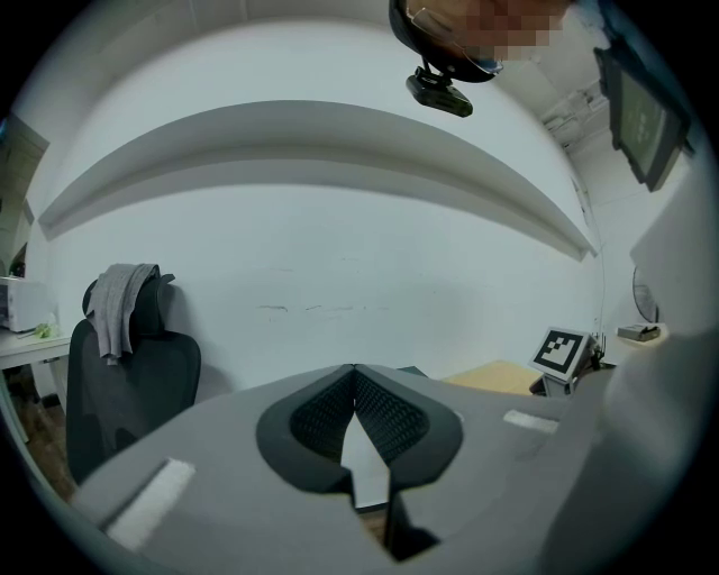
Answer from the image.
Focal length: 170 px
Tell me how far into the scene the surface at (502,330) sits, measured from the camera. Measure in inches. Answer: 22.4
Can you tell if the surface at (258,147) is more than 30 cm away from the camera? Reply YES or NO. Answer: YES.
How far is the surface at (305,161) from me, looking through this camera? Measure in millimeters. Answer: 436
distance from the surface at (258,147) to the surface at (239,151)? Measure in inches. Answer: 2.6
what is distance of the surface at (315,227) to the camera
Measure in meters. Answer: 0.437
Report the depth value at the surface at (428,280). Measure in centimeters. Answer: 49.9
